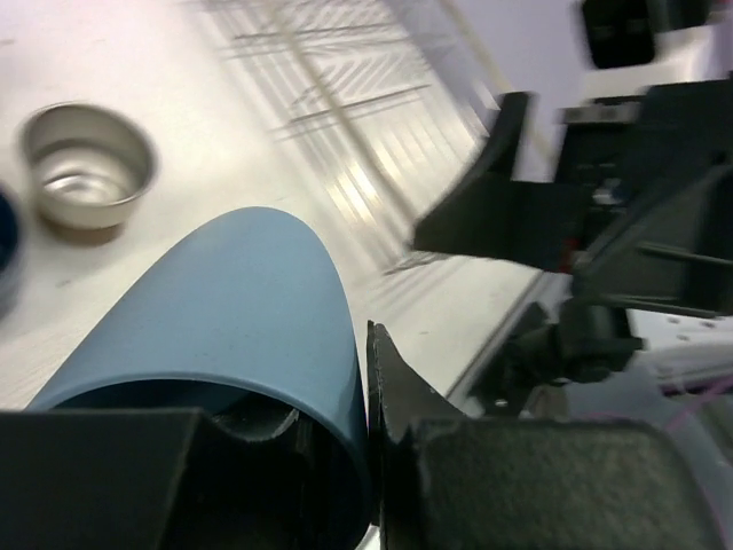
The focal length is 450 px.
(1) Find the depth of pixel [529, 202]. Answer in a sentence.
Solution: The camera sees pixel [529, 202] at a depth of 26.4 cm.
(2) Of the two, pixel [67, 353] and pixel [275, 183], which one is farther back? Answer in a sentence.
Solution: As for pixel [67, 353] and pixel [275, 183], the farther away is pixel [275, 183].
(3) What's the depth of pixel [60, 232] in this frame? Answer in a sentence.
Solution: Pixel [60, 232] is at a depth of 31.9 cm.
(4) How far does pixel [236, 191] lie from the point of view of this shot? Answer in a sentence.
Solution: The camera sees pixel [236, 191] at a depth of 43.4 cm.
